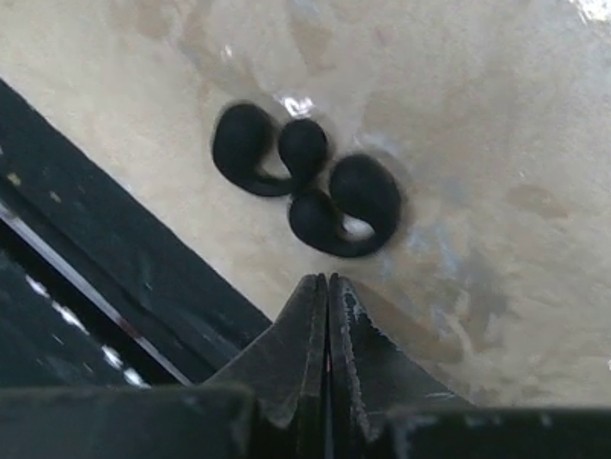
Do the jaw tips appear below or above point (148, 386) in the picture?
above
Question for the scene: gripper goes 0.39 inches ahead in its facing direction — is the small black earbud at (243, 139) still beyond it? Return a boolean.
true
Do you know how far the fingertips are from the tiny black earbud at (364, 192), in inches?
1.1 inches
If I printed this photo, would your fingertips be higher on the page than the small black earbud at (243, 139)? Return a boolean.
false
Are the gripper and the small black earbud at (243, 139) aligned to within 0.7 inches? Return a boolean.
false
